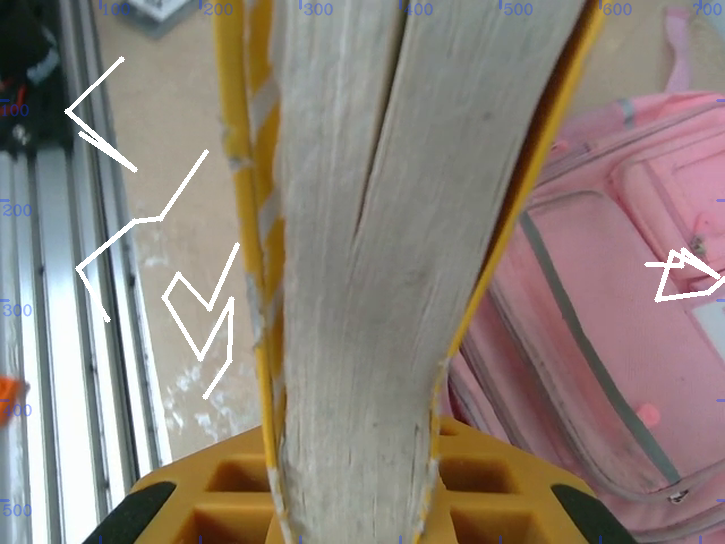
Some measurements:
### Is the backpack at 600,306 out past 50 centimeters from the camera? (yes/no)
no

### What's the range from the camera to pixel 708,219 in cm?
36.9 centimeters from the camera.

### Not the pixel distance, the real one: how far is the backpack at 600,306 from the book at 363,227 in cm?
I get 32.5 centimeters.

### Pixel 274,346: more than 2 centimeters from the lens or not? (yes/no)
yes

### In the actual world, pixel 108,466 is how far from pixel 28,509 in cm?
About 5.1 centimeters.

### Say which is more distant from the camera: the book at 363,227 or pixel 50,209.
Pixel 50,209 is more distant.

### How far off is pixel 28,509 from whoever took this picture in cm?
Somewhere near 29.4 centimeters.

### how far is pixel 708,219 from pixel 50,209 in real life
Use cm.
Approximately 55.6 centimeters.

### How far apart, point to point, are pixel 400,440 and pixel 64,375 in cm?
Somewhere around 35.8 centimeters.

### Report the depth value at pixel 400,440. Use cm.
Maybe 5.5 centimeters.

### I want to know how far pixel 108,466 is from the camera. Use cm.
About 30.8 centimeters.

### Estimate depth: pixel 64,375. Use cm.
The camera is 32.6 centimeters from pixel 64,375.

